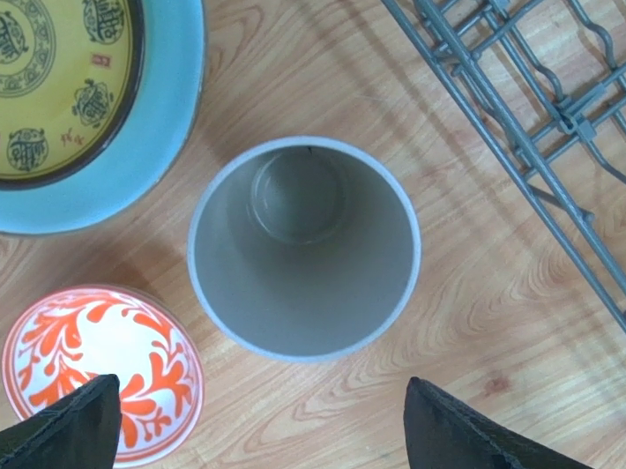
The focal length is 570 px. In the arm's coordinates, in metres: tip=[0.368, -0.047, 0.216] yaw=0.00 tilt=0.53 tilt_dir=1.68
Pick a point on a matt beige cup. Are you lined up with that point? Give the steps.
Matt beige cup: pixel (305, 235)
Going straight down, the gripper lands at: (286, 233)
Error right in the picture ~ 0.011 m
Error up in the picture ~ 0.000 m
Picture right, in the arm's axes = (cos(yaw), sin(yaw)) = (cos(0.00), sin(0.00)) = (1.000, 0.000)
Picture up, in the arm's axes = (-sin(yaw), cos(yaw)) = (0.000, 1.000)
Move = error right * picture right + error up * picture up = 0.011 * (1.000, 0.000) + 0.000 * (0.000, 1.000) = (0.011, 0.000) m
Target = tip + move = (0.368, -0.047) + (0.011, 0.000) = (0.379, -0.047) m
Distance to move = sqrt(0.011**2 + 0.000**2) = 0.011 m
Lined up (within 0.02 m)? 0.011 < 0.02, so yes
